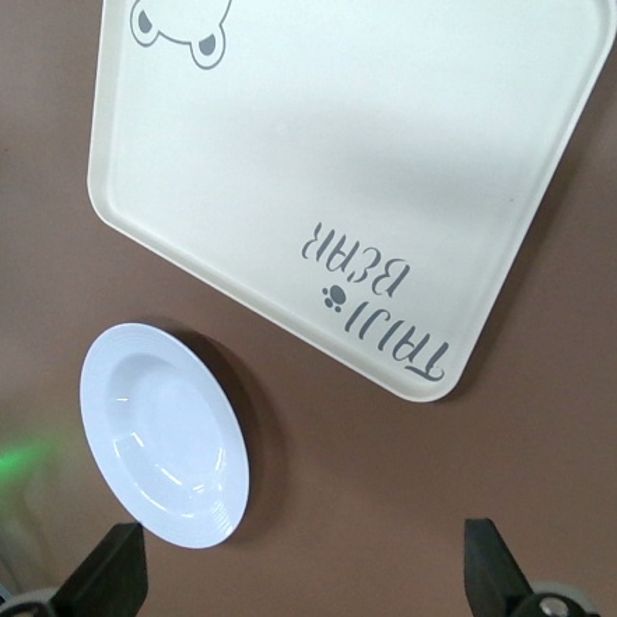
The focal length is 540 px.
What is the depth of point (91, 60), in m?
0.47
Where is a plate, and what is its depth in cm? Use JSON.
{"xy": [160, 419], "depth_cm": 51.8}
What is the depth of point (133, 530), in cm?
14.1
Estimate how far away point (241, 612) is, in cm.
54.8
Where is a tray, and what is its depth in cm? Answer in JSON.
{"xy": [340, 157], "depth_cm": 36.5}
